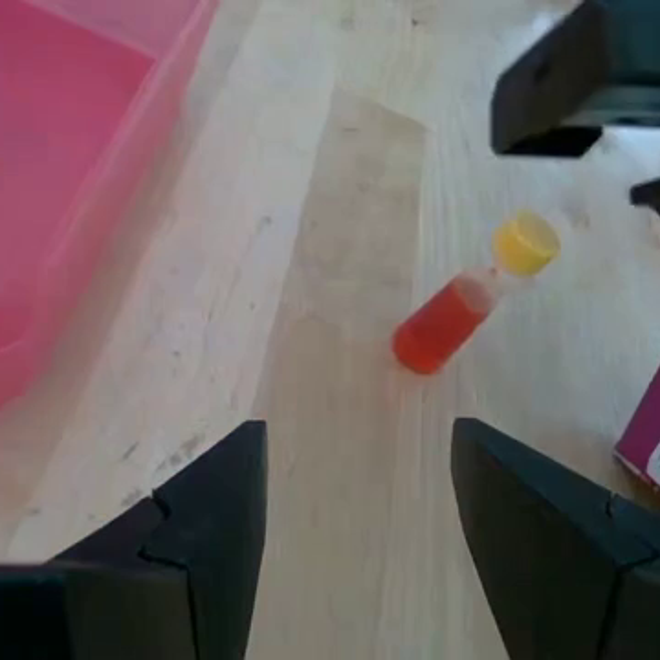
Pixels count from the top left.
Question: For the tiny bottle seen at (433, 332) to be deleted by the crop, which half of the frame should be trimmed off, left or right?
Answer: Right.

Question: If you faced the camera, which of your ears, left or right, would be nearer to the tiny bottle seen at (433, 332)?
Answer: Left.

